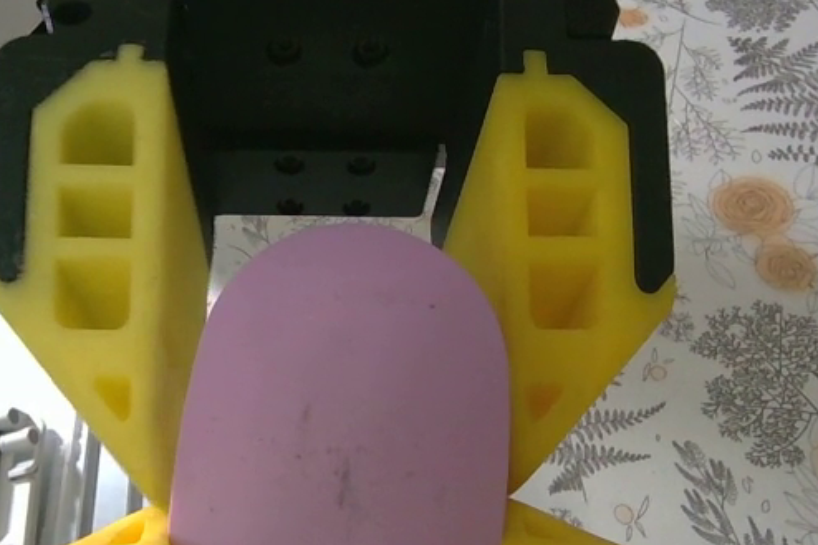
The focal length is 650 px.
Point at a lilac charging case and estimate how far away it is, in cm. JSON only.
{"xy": [341, 461], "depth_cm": 7.4}
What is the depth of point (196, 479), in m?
0.076
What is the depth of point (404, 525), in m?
0.071
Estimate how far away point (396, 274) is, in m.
0.082
